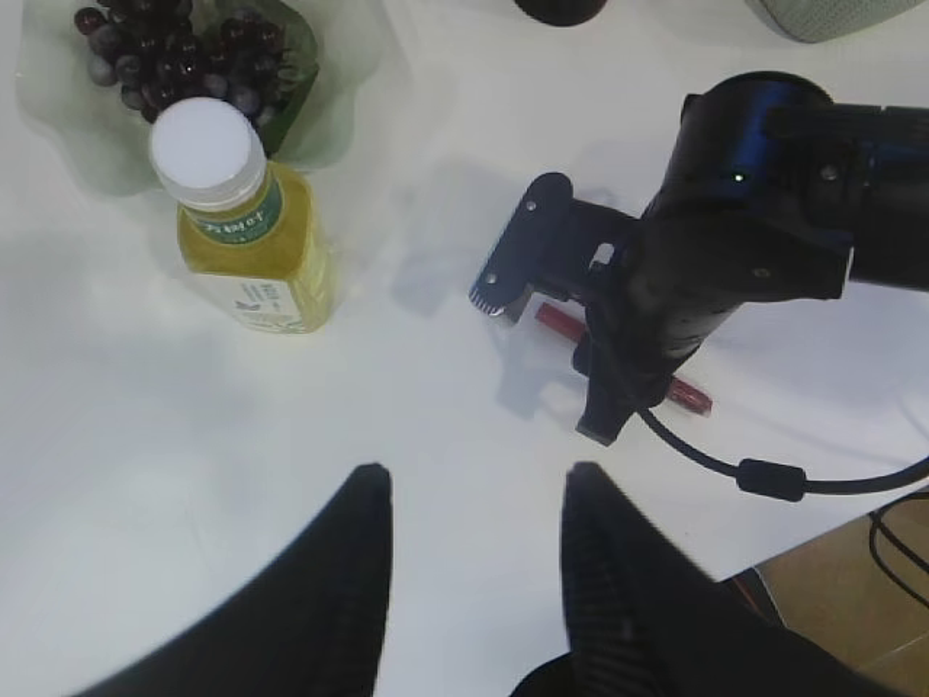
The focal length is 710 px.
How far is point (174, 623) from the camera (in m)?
0.421
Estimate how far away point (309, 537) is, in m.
0.092
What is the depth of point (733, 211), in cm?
24.7
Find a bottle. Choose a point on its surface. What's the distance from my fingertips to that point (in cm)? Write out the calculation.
Where the fingertips would meet: at (479, 512), depth ~ 12.0 cm
Bottle: at (250, 238), depth ~ 32.0 cm
Forward = object depth - fingertip depth = 32.0 - 12.0 = 20.0 cm
Right of the fingertips ~ -9.9 cm
Down from the fingertips ~ -7.0 cm
Total distance = sqrt(forward**2 + right**2 + down**2) = sqrt(20.0**2 + (-9.9)**2 + (-7.0)**2) = 23.4 cm
